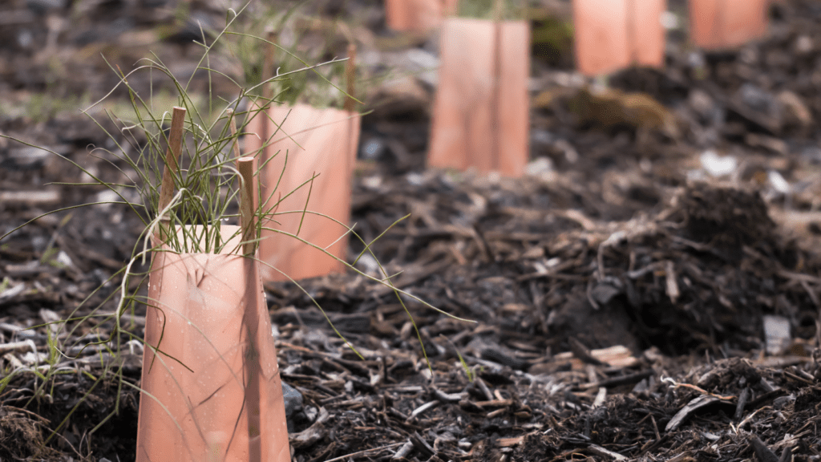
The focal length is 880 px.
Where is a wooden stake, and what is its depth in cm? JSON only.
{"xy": [171, 164], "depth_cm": 150.3}
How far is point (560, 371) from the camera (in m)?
2.031
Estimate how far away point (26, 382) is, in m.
1.706
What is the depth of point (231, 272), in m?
1.458
